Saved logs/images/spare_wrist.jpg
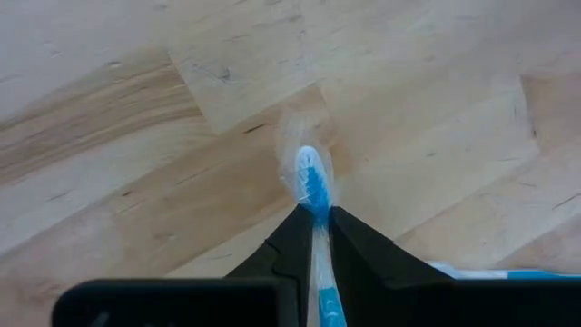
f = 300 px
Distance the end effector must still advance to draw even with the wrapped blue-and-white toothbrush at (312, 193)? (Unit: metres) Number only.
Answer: 0.025
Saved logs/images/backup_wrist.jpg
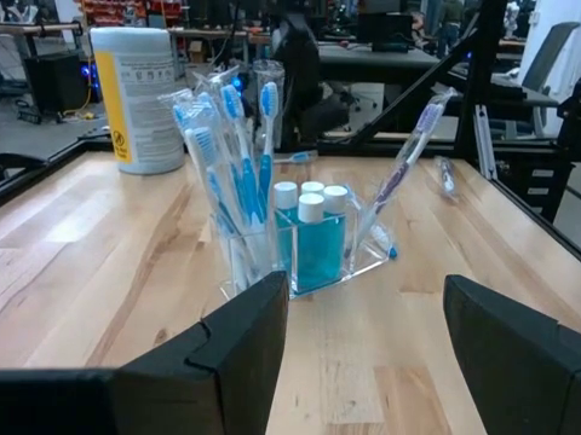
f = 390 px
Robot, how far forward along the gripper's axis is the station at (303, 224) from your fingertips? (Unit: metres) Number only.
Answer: 0.240
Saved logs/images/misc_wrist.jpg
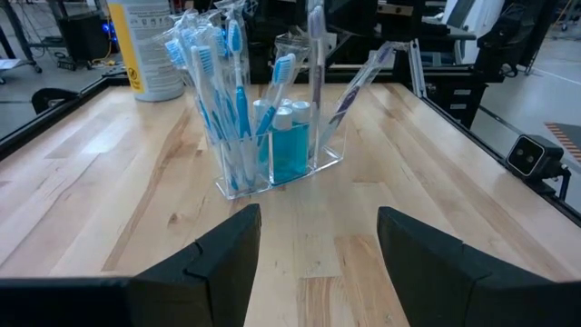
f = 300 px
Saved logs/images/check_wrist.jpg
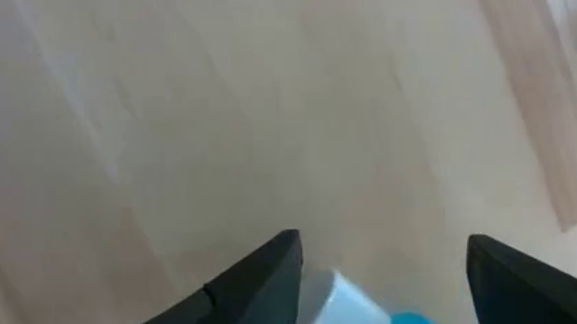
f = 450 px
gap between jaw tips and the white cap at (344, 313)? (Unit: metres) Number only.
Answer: 0.021
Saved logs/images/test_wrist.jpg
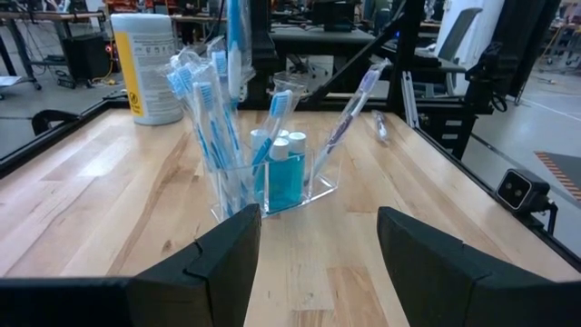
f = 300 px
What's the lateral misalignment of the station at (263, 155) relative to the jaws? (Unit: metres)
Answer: 0.045 left
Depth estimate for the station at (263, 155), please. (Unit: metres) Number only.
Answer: 0.345
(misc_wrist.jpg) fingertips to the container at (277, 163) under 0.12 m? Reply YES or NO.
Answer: NO
